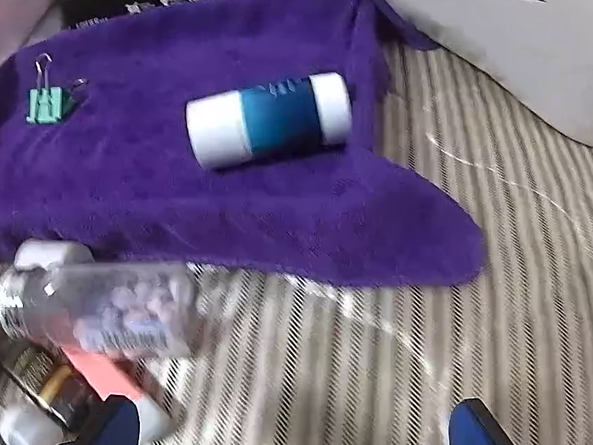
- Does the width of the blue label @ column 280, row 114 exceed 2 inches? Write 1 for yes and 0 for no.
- 0
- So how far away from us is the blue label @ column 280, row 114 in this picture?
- 7.3 inches
